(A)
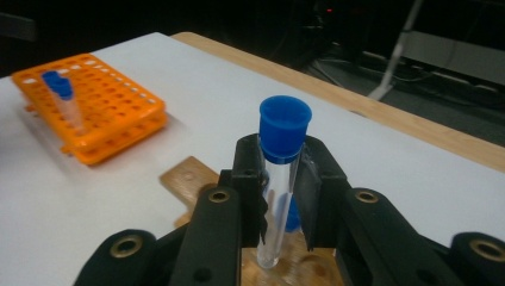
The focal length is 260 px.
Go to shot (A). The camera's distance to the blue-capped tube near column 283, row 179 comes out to 8.3cm.
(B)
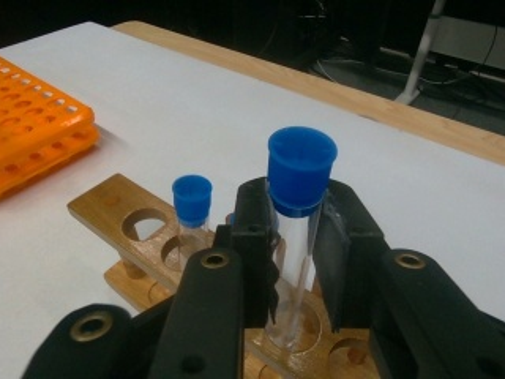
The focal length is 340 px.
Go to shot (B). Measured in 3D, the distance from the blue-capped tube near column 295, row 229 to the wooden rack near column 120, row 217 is 12.9cm.
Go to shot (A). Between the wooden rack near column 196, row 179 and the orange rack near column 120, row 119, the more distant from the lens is the orange rack.
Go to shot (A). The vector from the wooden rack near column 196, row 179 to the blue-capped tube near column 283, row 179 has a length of 13.8cm.
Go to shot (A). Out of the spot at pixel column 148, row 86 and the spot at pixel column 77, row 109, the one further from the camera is the spot at pixel column 148, row 86.
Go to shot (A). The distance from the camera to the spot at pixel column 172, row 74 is 51.6cm.
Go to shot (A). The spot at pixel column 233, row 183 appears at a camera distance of 7.6cm.
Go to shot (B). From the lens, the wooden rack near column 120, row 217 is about 18.2cm away.
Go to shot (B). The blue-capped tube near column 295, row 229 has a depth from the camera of 8.0cm.
